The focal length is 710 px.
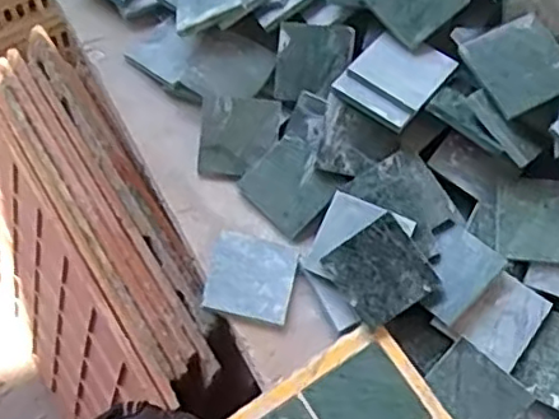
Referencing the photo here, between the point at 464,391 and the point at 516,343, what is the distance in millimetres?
40

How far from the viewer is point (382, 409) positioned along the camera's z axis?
0.378 m

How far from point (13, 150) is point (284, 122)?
285mm

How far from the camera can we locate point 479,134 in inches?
15.66

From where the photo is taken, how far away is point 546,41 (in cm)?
40.4

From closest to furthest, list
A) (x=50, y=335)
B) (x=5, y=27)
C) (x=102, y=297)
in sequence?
1. (x=102, y=297)
2. (x=50, y=335)
3. (x=5, y=27)

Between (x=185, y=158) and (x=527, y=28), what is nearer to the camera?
(x=527, y=28)

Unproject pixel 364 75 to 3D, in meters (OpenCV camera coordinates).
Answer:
(0.050, -0.079, 0.415)

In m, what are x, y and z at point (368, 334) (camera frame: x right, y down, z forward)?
(0.049, 0.069, 0.395)

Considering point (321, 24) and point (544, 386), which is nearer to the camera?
point (544, 386)

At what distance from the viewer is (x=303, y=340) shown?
0.408 meters

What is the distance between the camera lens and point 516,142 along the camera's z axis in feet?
1.287

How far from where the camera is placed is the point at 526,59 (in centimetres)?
40.3

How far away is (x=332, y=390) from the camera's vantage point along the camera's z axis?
385 mm

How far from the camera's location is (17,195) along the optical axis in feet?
2.099

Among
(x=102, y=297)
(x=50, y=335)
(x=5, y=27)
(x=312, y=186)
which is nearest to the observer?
(x=312, y=186)

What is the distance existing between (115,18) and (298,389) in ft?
0.905

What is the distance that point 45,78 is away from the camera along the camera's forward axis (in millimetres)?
616

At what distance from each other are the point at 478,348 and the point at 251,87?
208mm

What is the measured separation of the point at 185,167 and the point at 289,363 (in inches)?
5.39

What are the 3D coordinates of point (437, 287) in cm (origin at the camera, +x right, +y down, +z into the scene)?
(8.6, 4.2, 39.0)

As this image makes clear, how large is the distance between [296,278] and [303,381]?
6.1 centimetres

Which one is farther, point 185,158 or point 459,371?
point 185,158
